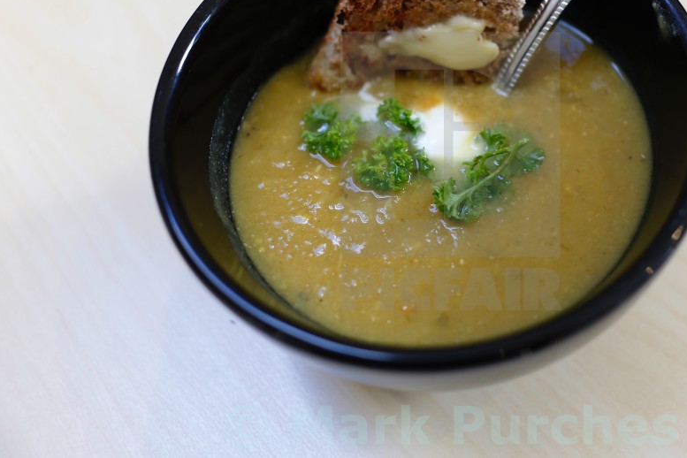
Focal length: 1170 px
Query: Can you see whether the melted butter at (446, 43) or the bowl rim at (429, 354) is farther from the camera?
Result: The melted butter.
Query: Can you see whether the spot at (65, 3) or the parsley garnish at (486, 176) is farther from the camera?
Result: The spot at (65, 3).
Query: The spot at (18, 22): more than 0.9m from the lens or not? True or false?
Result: False.
